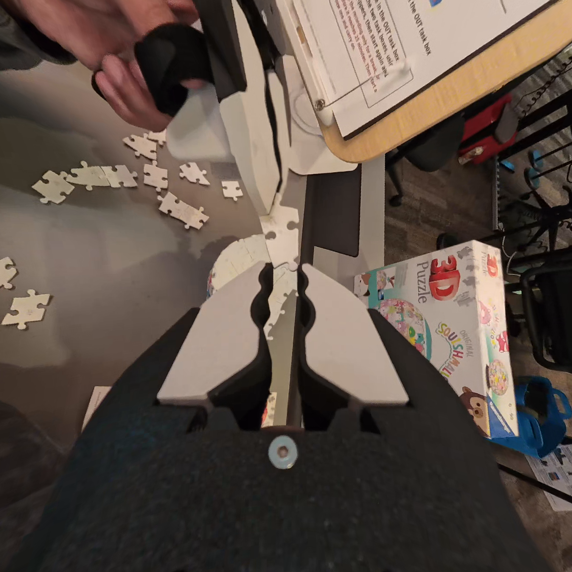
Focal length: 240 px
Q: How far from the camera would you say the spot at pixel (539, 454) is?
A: 131.1 centimeters
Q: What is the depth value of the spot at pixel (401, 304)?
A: 32.5 centimeters
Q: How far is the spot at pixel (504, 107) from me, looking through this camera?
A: 96.7 centimeters
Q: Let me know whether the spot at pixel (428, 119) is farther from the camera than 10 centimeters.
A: Yes
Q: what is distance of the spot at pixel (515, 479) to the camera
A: 162.1 centimeters
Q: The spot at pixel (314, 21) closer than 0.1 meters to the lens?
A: No
